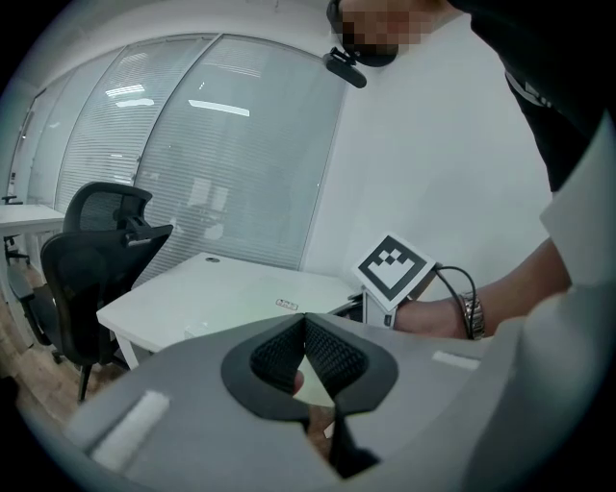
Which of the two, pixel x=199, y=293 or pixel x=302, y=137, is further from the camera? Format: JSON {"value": "pixel x=302, y=137"}
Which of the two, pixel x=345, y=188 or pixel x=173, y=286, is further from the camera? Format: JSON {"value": "pixel x=345, y=188"}
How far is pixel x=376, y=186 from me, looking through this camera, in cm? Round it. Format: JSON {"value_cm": 78}
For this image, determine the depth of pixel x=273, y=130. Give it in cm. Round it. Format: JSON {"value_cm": 69}
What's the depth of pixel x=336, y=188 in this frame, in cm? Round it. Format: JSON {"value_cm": 85}
